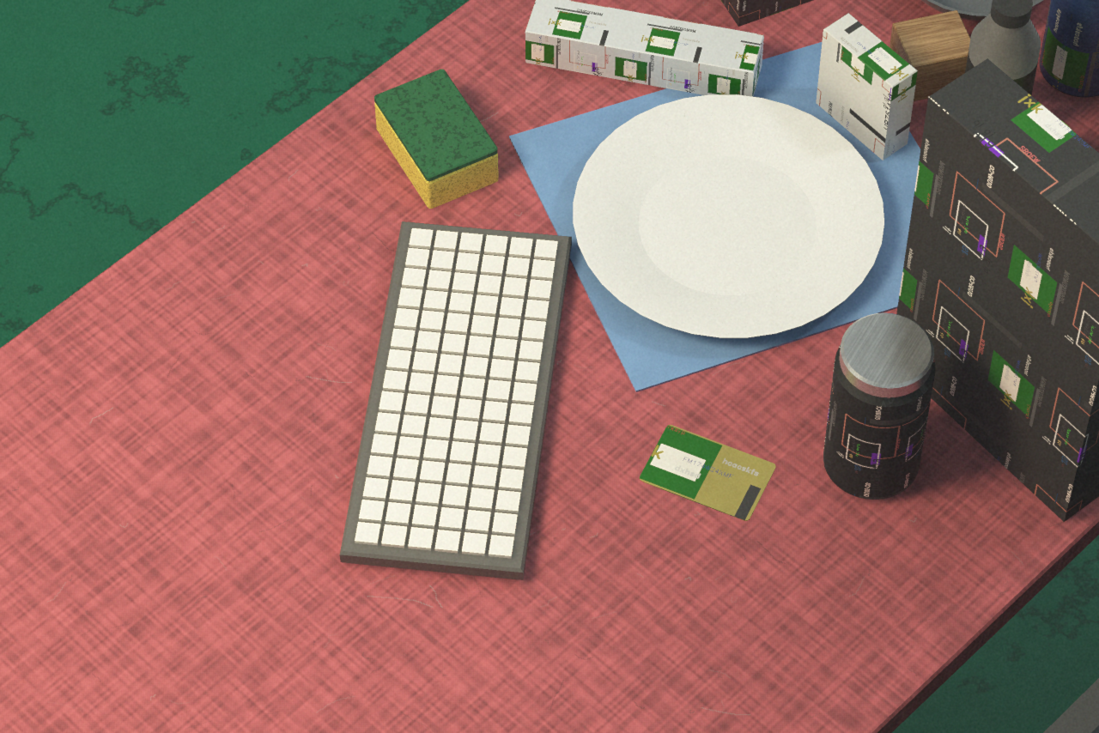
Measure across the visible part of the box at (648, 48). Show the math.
Real size: about 18.7 cm
Endpoints: (526, 27), (760, 69)
Apparent size = sqrt((760 - 526)^2 + (69 - 27)^2) = 238 px
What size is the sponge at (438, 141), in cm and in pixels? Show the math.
Real size: about 10.2 cm
Endpoints: (401, 84), (471, 191)
Apparent size = sqrt((471 - 401)^2 + (191 - 84)^2) = 128 px
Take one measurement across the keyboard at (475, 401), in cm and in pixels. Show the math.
Real size: about 13.1 cm
Endpoints: (370, 387), (547, 412)
Apparent size = sqrt((547 - 370)^2 + (412 - 387)^2) = 179 px
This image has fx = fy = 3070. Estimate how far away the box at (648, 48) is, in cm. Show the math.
Distance = focal length * real size / apparent size = 3070 * 18.7 / 238 = 241.2 cm
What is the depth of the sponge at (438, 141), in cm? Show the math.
Distance = focal length * real size / apparent size = 3070 * 10.2 / 128 = 244.6 cm
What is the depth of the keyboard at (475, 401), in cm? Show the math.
Distance = focal length * real size / apparent size = 3070 * 13.1 / 179 = 224.7 cm
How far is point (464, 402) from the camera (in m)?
2.228
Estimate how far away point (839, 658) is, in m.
2.124
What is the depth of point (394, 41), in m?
3.705
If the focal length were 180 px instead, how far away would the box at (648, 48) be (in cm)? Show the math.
Distance = focal length * real size / apparent size = 180 * 18.7 / 238 = 14.1 cm
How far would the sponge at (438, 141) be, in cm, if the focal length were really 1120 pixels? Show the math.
Distance = focal length * real size / apparent size = 1120 * 10.2 / 128 = 89.2 cm
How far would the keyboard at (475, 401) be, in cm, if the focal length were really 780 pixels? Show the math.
Distance = focal length * real size / apparent size = 780 * 13.1 / 179 = 57.1 cm
